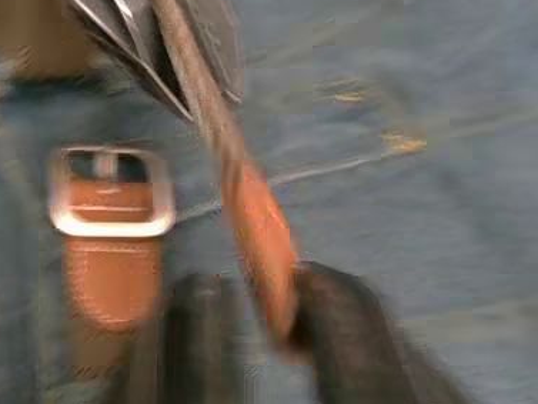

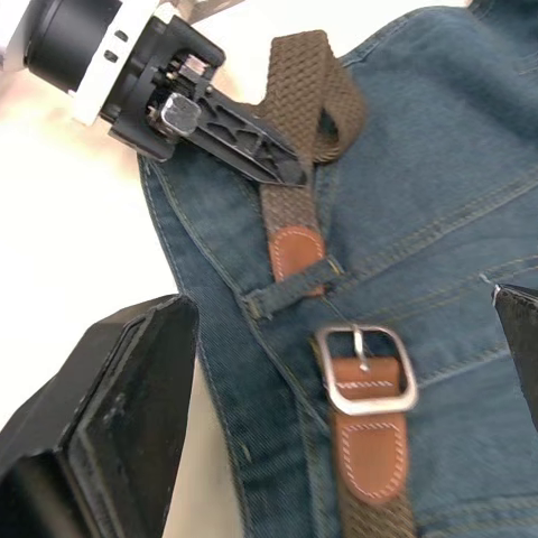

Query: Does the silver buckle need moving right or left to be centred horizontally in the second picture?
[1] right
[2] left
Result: [2]
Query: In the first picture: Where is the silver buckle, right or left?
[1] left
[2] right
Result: [1]
